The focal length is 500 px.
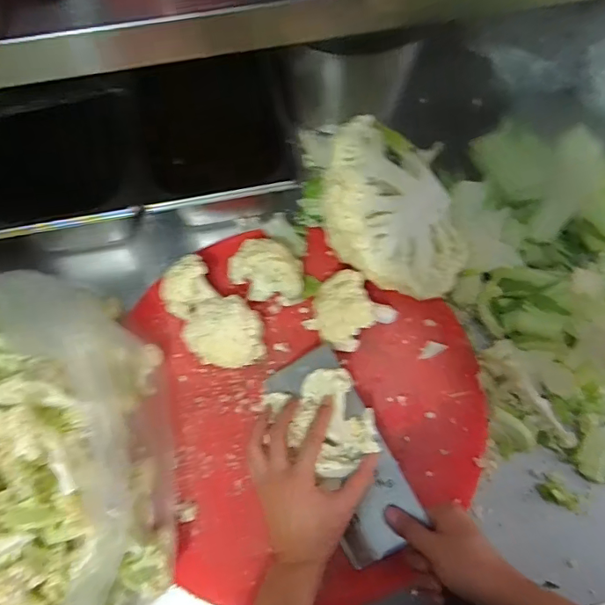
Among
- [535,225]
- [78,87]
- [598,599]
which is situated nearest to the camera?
[598,599]

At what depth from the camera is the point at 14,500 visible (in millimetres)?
413

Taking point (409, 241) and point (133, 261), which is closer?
point (409, 241)

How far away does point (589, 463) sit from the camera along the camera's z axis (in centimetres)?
53.0

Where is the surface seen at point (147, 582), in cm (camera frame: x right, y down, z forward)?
(-13.2, 23.9, 42.8)

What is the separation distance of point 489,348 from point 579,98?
365mm

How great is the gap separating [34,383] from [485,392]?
0.444 m

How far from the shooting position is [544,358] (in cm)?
54.8

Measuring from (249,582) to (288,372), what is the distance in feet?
0.673

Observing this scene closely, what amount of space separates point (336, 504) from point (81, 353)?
0.868ft

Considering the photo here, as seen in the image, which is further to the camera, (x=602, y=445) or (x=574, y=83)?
(x=574, y=83)

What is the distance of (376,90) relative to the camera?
64.3 cm

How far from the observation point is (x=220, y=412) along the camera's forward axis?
529mm

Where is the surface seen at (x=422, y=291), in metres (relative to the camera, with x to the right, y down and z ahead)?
(0.122, -0.011, 0.511)

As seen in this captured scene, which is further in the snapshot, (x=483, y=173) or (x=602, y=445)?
(x=483, y=173)

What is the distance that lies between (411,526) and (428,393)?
5.59 inches

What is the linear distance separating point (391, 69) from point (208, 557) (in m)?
0.587

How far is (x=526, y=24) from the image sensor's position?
26.81 inches

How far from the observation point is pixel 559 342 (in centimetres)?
53.9

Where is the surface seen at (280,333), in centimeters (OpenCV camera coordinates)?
(-2.5, 3.6, 57.3)

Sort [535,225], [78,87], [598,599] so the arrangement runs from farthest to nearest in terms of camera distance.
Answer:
[535,225] > [78,87] > [598,599]

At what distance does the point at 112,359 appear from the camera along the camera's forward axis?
1.540ft

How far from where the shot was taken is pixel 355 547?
489mm
